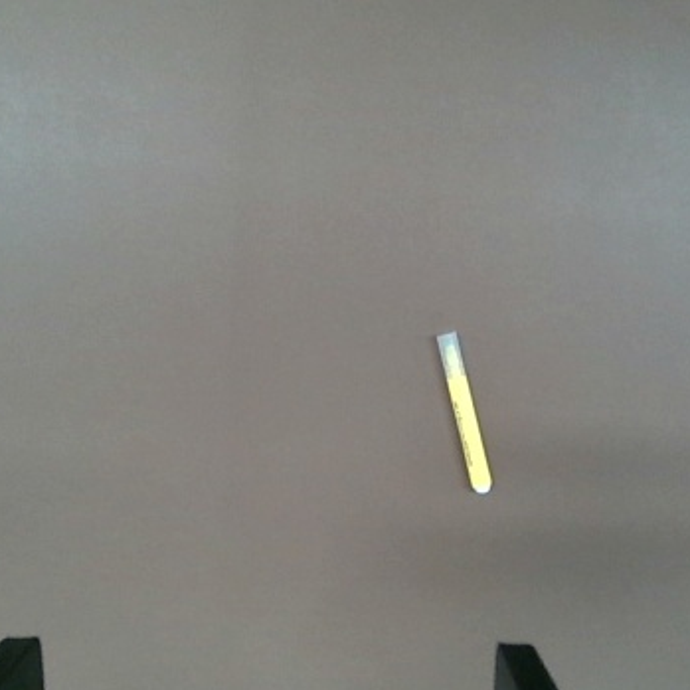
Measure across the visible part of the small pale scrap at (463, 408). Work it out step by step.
Real span ≈ 13.4 cm
Edge pixels: (446, 335), (484, 493)
Apparent span = √((484 − 446)² + (493 − 335)²) = 163 px
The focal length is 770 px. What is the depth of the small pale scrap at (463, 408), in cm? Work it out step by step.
Depth = focal length × real span ÷ apparent span = 770 × 13.4 ÷ 163 = 63.3 cm
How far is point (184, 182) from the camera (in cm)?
57.9
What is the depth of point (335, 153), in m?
0.58
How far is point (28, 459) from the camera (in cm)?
60.8
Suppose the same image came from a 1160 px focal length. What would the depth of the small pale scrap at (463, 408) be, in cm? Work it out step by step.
Depth = focal length × real span ÷ apparent span = 1160 × 13.4 ÷ 163 = 95.4 cm
